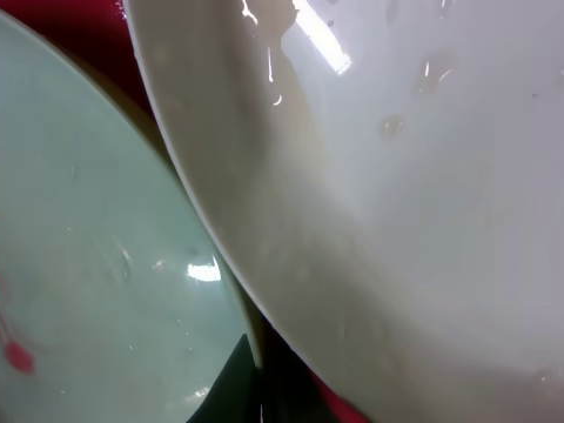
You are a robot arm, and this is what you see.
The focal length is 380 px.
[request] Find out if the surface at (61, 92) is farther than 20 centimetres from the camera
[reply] No.
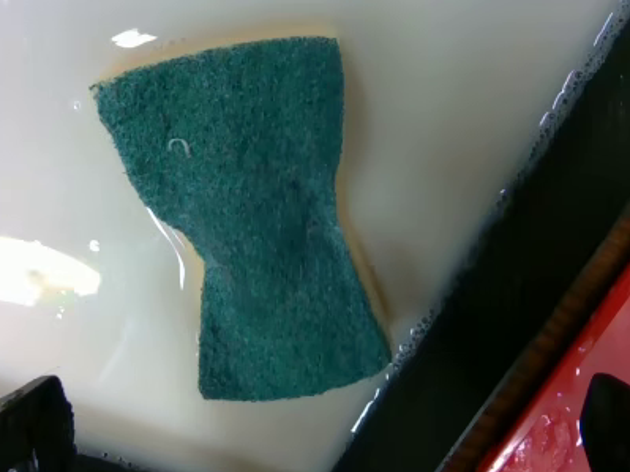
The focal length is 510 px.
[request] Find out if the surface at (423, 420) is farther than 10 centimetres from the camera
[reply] Yes.
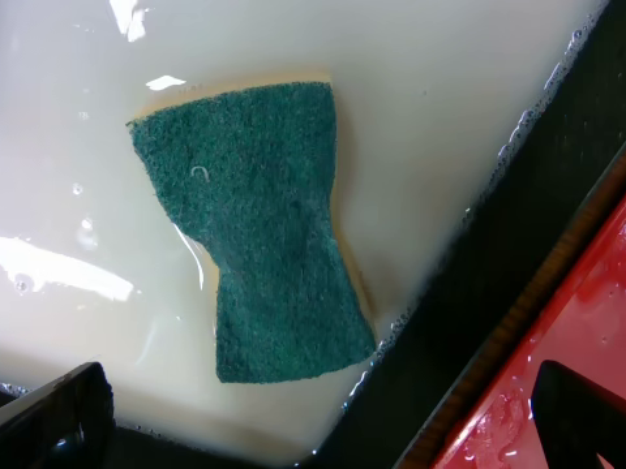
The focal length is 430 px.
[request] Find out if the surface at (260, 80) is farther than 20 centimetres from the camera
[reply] No.
